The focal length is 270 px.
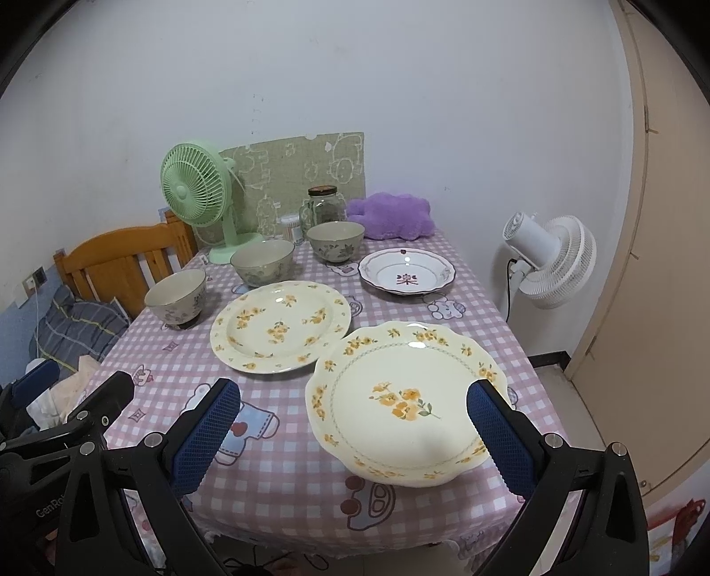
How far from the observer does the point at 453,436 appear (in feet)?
0.799

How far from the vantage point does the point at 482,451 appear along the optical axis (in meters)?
0.200

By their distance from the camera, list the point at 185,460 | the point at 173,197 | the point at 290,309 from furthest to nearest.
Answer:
the point at 173,197
the point at 290,309
the point at 185,460

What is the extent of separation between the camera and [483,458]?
0.625ft

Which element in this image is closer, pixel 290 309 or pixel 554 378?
pixel 290 309

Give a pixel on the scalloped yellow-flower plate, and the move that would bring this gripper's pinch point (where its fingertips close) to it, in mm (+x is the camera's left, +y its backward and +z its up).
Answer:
(400,399), offset (-52, -160, -70)

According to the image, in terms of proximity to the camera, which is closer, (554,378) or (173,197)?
(173,197)

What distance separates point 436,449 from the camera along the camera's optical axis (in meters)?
0.232

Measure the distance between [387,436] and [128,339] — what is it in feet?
1.632

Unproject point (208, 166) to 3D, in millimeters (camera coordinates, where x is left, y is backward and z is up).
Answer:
(304, -464, 289)

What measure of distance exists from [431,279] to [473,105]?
548 millimetres

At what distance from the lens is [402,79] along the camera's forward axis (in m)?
0.531

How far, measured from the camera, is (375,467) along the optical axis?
8.14 inches

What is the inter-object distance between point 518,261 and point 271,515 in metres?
0.780

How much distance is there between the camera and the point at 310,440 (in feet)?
0.845

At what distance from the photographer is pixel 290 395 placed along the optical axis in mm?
308

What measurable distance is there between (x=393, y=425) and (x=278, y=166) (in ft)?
2.293

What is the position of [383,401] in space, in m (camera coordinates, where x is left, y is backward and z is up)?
(-0.034, -0.288, -0.108)
